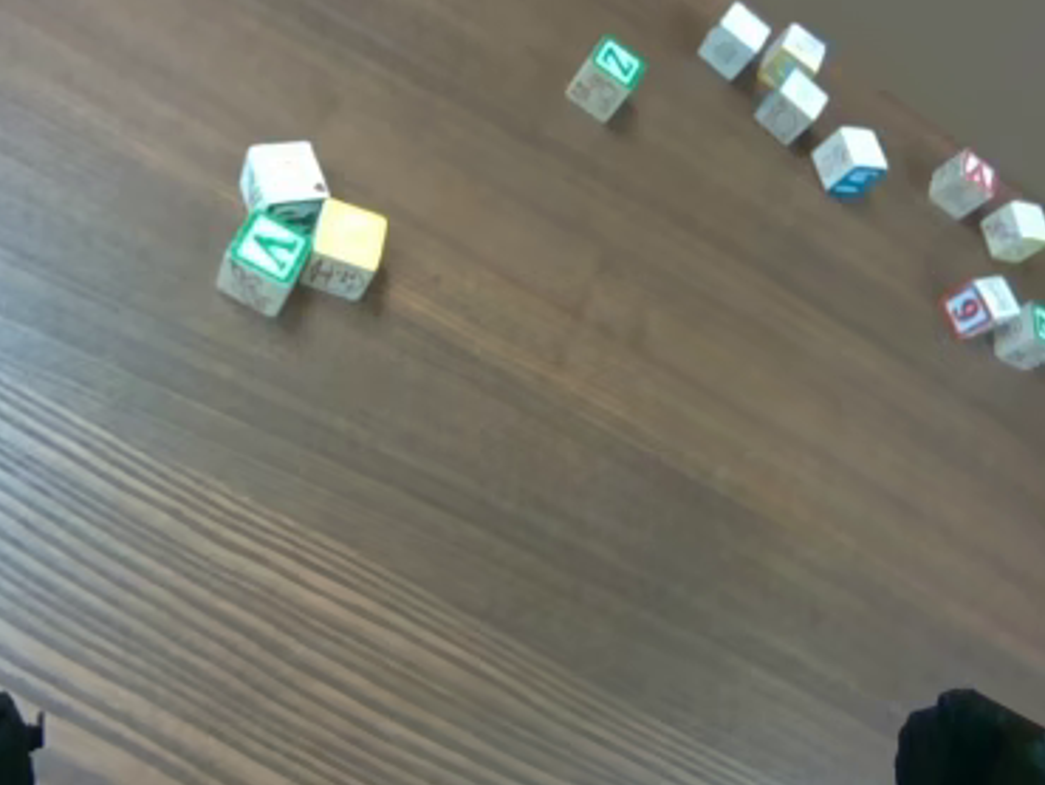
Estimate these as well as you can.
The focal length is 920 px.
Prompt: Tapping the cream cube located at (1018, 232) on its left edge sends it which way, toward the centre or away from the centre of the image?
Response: Away from the centre

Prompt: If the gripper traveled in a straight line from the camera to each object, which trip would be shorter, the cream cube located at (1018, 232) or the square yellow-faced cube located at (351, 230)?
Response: The square yellow-faced cube

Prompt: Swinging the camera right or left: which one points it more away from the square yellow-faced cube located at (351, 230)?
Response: Right

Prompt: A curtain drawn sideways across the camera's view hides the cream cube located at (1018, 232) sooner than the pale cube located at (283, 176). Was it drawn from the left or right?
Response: Right

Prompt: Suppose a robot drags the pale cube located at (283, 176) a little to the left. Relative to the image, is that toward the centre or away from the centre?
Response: Away from the centre

